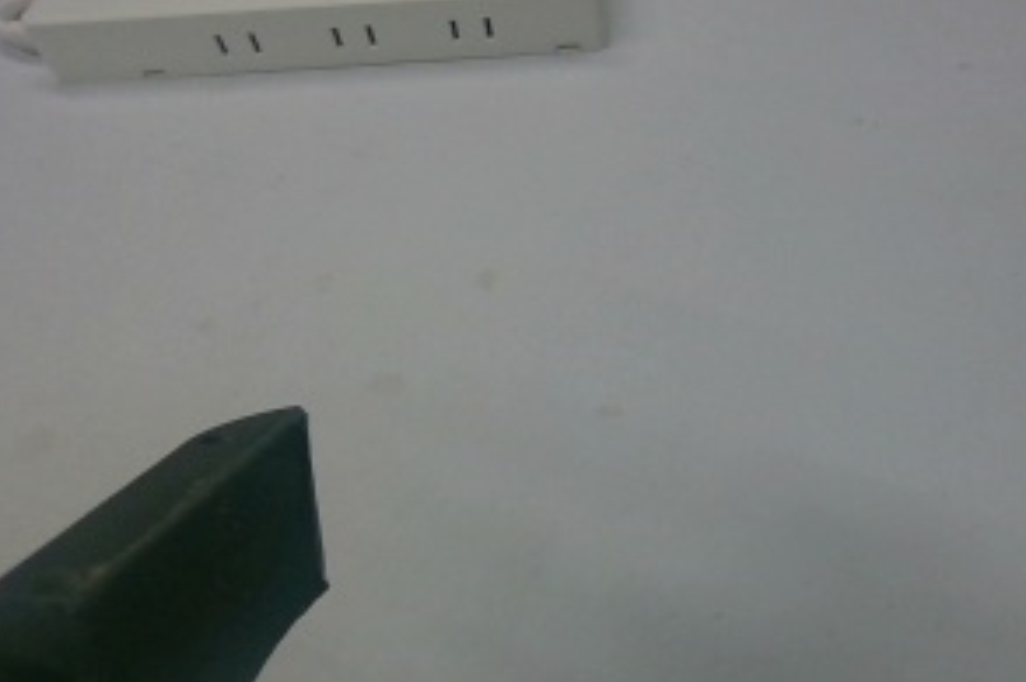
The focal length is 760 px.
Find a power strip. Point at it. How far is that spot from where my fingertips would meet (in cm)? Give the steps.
Where the fingertips would meet: pixel (675, 428), depth: about 11.2 cm
Power strip: pixel (124, 22), depth: about 27.5 cm
Forward = object depth - fingertip depth = 27.5 - 11.2 = 16.3 cm
Right of the fingertips: about -18.7 cm
Down from the fingertips: about -13.8 cm
Total distance = sqrt(forward^2 + right^2 + down^2) = sqrt(16.3^2 + (-18.7)^2 + (-13.8)^2) = 28.4 cm
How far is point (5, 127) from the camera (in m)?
0.277
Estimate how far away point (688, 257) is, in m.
0.219
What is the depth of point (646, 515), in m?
0.172
